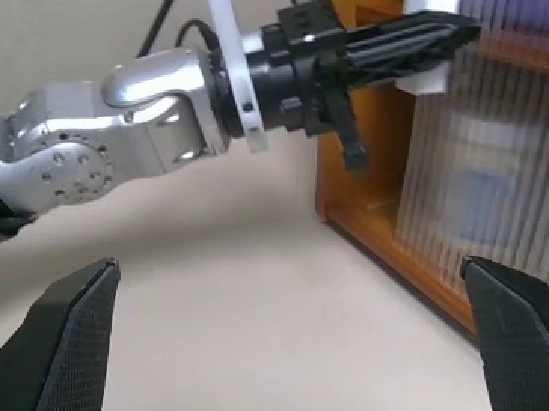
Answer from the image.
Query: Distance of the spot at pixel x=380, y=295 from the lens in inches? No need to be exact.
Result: ~15 in
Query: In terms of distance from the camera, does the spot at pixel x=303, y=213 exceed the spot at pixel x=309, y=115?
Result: yep
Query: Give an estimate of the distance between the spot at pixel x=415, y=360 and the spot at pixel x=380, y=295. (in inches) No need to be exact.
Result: ~2 in
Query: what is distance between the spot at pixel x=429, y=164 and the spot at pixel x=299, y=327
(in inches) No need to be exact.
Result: ~5 in
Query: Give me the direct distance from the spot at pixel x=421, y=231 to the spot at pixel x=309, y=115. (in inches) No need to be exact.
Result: ~4 in
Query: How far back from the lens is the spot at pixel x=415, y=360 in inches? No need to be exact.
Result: ~13 in
